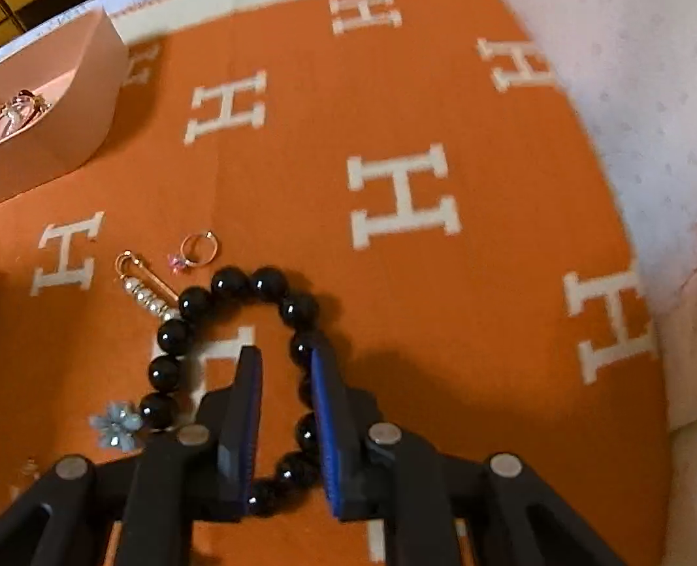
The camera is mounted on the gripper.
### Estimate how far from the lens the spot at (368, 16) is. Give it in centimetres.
21.6 cm.

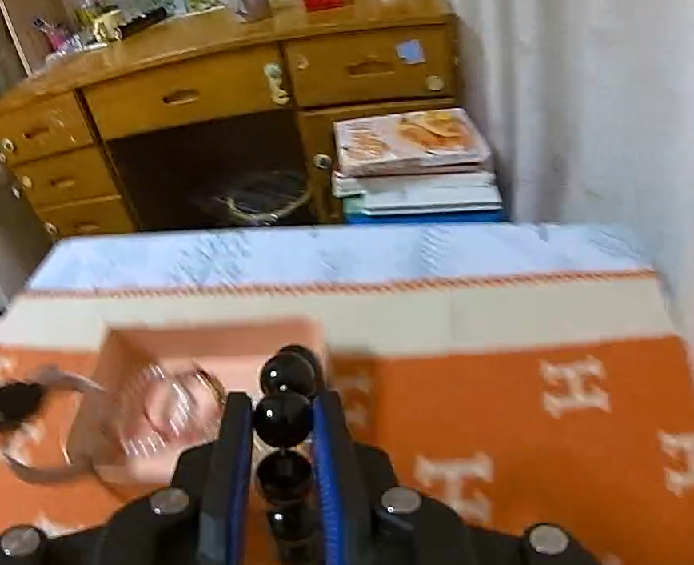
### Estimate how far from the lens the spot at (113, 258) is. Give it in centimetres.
50.6 cm.

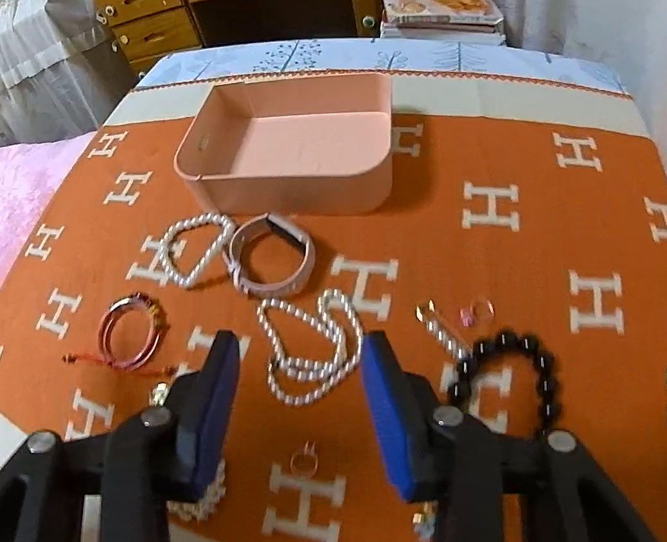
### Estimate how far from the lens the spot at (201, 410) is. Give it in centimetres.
8.0 cm.

